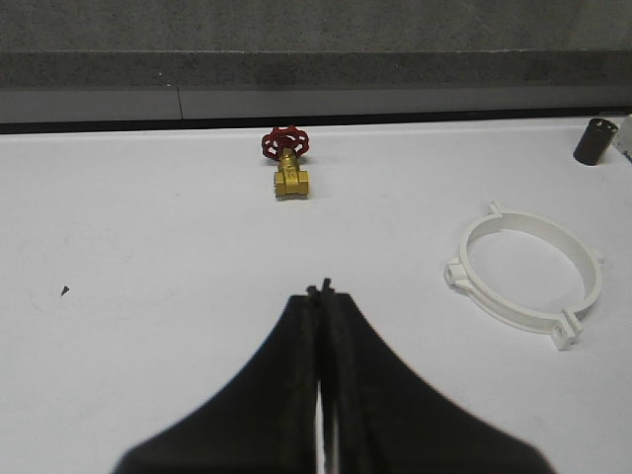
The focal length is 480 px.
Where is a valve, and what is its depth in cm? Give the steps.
Position in the image: (283, 143)
Edges: (285, 127), (285, 195)
Size in pixels = 195 - 127 = 68 px
Real size ~ 7.3 cm
Depth = focal length * real size / size in pixels = 480 * 7.3 / 68 = 51.5 cm
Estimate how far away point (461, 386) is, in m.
0.357
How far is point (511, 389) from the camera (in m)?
0.358
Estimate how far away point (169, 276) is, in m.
0.417
